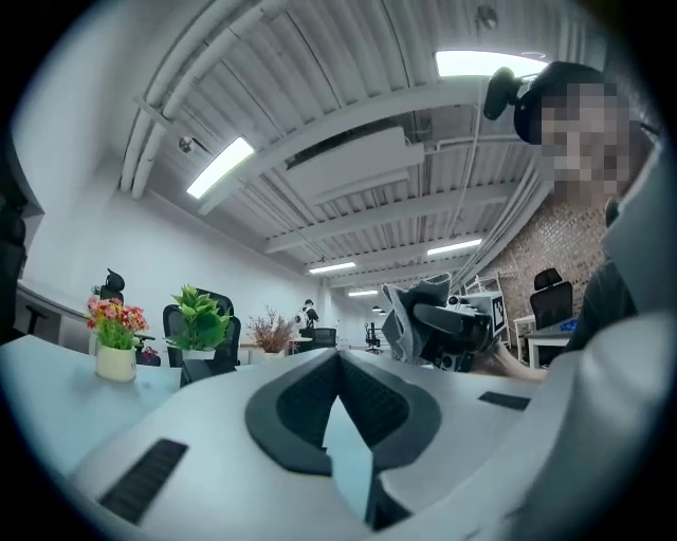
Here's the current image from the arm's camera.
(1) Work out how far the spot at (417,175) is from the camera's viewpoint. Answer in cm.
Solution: 239.2 cm
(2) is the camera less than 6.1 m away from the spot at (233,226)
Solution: yes
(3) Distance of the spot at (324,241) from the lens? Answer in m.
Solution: 4.428 m
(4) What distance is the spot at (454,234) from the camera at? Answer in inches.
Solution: 158.6 in
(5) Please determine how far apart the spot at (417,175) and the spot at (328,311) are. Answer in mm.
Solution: 5010 mm
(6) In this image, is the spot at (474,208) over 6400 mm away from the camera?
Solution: no
